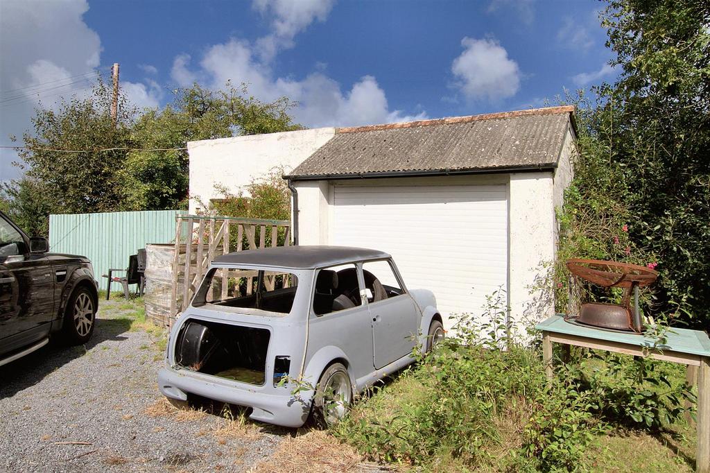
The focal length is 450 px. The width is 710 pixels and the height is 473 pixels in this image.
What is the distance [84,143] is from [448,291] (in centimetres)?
1786

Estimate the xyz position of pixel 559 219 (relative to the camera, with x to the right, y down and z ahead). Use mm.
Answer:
(3151, -262, 7020)

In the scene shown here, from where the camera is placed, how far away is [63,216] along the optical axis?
13.8 meters

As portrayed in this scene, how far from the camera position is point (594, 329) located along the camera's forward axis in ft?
13.5

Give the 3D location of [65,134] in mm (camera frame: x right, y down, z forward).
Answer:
(-12509, -4389, 19656)

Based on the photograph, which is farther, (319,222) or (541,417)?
(319,222)

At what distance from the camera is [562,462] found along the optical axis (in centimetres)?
305

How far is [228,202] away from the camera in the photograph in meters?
10.3

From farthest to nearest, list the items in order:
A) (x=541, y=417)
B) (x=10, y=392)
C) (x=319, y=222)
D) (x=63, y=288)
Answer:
(x=319, y=222) > (x=63, y=288) > (x=10, y=392) > (x=541, y=417)

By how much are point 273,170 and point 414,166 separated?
3839mm

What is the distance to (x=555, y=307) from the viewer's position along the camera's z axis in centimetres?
663

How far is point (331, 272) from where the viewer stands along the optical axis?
5160 mm

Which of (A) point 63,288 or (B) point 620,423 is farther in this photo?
(A) point 63,288

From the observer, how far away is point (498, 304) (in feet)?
24.4

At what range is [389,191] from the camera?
8.47 meters

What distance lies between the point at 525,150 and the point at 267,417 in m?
5.63

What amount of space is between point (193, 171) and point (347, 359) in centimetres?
868

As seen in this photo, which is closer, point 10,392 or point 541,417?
point 541,417

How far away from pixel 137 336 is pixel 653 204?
911cm

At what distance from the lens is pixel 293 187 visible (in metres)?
8.98

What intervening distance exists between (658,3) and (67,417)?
37.1 ft

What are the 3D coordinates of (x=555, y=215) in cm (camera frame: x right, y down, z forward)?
(302, -32, 687)

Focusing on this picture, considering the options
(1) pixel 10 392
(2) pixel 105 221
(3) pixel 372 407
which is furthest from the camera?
(2) pixel 105 221
